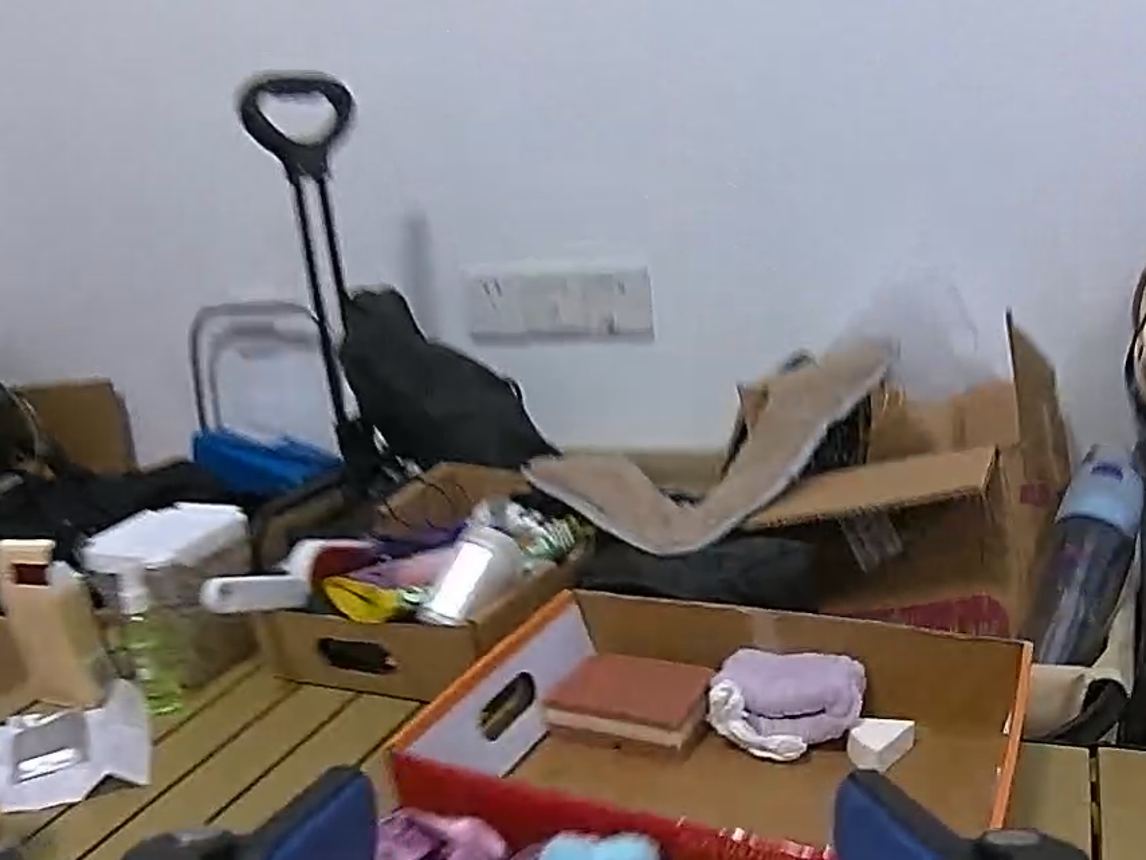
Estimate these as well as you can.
### Determine the length of the lilac cloth at (796, 694). Use inches. Leave out the unit.
3.0

### What's the minimum gripper opening that fits around the lilac cloth at (796, 694) (inches)? Leave out the unit.
2.1

### Estimate depth: the lilac cloth at (796, 694). Use inches. Leave out the unit.
24.2

